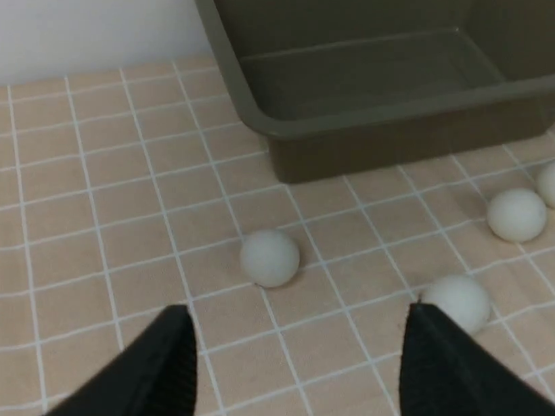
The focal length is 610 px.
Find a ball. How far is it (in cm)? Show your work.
Location: (269, 250)
Edges: (239, 259), (299, 259)
Size in pixels = 299 - 239 = 60 px
Physical size ≈ 3.9 cm
Distance = focal length * physical size / size in pixels = 610 * 3.9 / 60 = 39.6 cm
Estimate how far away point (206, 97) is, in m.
0.542
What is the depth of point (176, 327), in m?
0.104
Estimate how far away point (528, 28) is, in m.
0.541
